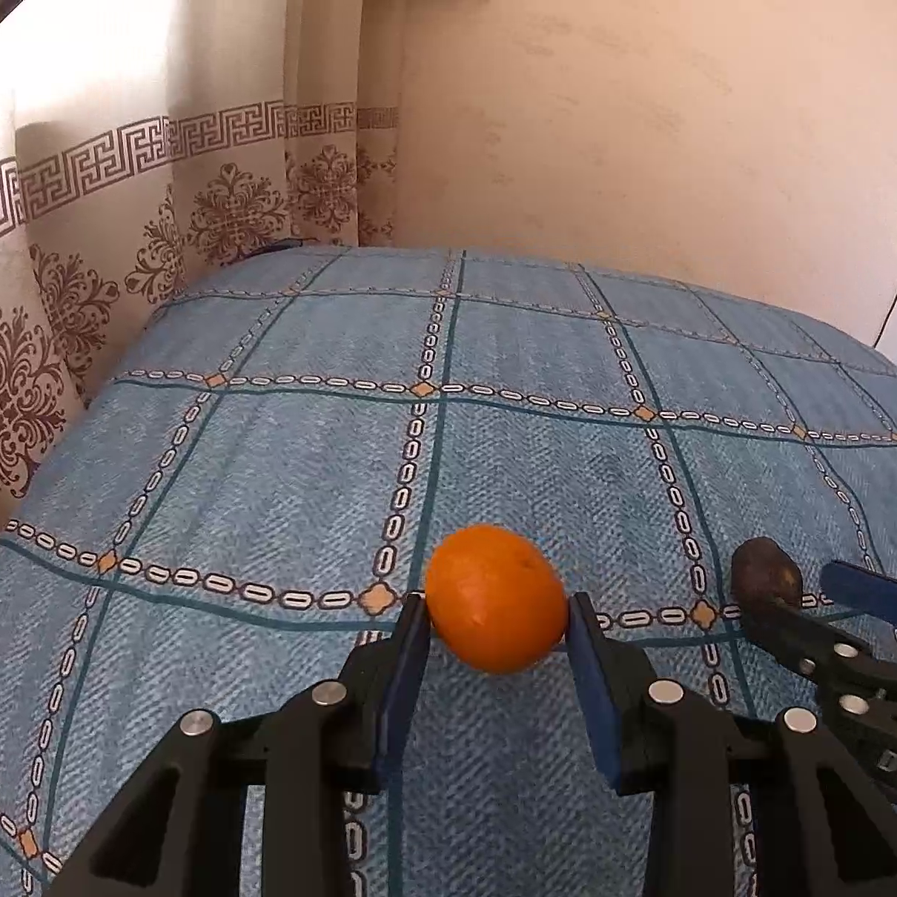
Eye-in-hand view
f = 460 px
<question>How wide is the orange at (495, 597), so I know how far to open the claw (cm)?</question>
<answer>3.3 centimetres</answer>
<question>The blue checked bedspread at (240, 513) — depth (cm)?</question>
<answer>16.9 centimetres</answer>
